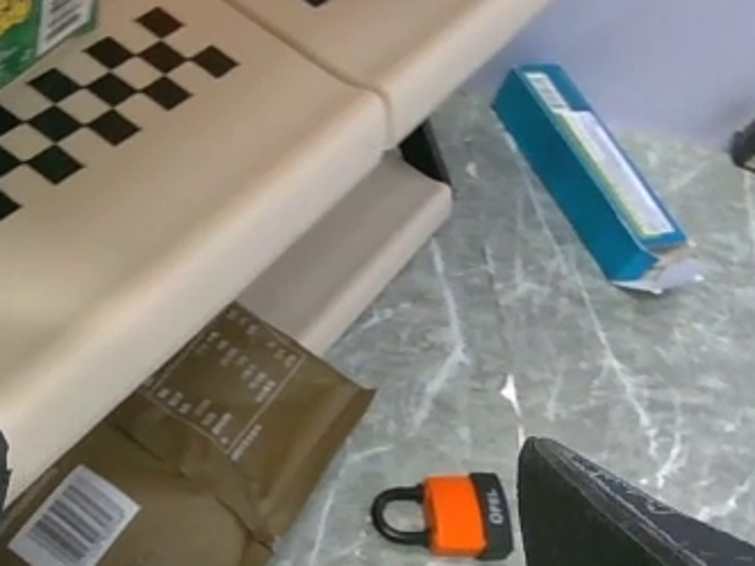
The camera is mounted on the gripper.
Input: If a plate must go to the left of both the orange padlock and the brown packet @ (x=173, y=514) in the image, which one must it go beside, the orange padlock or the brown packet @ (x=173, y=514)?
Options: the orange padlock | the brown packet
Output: the brown packet
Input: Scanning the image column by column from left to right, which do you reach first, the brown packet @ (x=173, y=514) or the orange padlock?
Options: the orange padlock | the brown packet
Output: the brown packet
